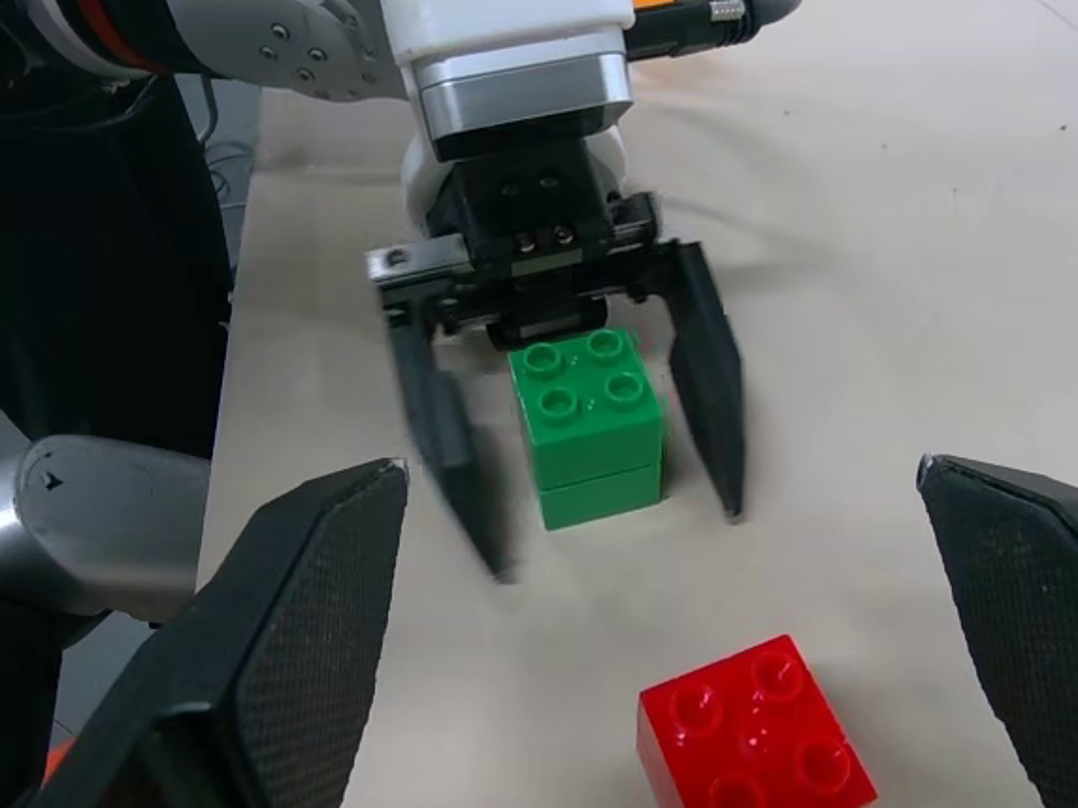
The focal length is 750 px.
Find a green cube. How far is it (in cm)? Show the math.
Position in the image: (588, 404)
Endpoints: (575, 337), (605, 475)
Size in pixels = √((605 − 575)² + (475 − 337)²) = 141 px
Physical size ≈ 3.4 cm
Distance from the camera = focal length × physical size / size in pixels = 750 × 3.4 / 141 = 18.1 cm
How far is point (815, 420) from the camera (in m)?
0.207
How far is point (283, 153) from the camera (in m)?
0.305
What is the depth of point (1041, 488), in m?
0.080
